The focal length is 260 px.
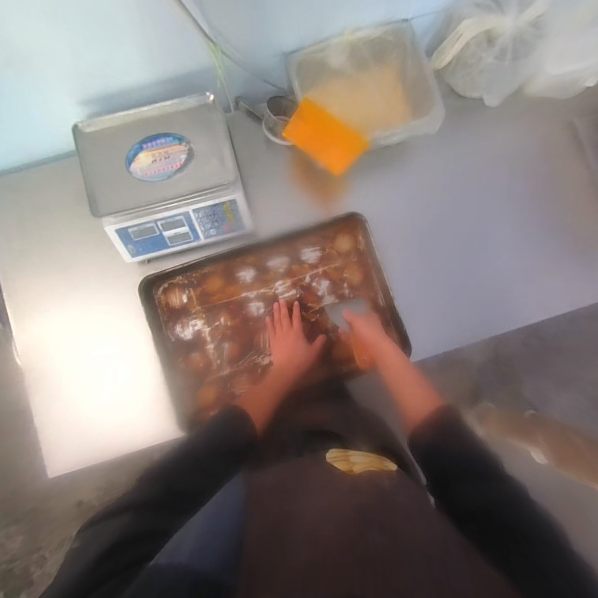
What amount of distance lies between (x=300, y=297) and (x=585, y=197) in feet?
3.399

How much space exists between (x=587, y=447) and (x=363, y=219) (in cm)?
129.6

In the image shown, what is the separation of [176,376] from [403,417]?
0.548 metres

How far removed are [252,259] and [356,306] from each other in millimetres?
300

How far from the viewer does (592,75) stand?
0.674 m

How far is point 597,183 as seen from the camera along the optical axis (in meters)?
0.847

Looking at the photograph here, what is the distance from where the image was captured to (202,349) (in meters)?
0.687

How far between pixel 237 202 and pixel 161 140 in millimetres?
216

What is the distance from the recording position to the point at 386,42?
632mm

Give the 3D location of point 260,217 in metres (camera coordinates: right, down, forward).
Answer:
(-0.128, -0.273, 0.874)

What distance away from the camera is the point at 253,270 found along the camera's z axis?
2.299 feet

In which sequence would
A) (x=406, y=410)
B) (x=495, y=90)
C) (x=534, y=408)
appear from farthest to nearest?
(x=534, y=408) > (x=495, y=90) > (x=406, y=410)

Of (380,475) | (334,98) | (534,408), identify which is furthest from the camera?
(534,408)

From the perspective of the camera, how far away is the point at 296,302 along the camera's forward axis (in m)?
0.675

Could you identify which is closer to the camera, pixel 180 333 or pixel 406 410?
pixel 406 410

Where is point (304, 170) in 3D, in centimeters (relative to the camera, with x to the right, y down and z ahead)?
(1.6, -39.7, 80.3)

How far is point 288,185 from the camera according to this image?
0.835 metres

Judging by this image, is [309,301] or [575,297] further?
[575,297]

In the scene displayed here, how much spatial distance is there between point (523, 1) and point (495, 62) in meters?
0.138

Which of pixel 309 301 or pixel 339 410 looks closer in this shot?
pixel 339 410

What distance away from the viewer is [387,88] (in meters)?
0.649

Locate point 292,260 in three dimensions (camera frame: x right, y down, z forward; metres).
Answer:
(-0.018, -0.103, 0.702)

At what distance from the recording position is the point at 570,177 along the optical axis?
854 millimetres
